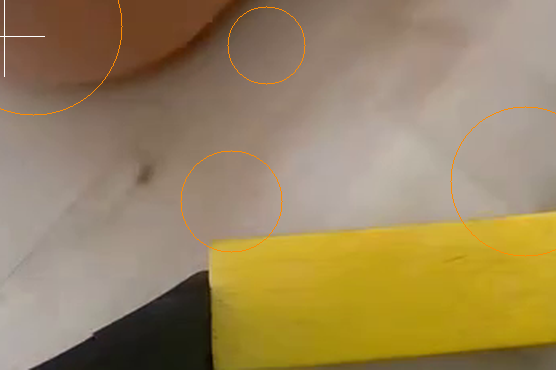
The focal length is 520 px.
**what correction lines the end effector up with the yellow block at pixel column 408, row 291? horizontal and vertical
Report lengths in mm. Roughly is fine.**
right: 1, then up: 11

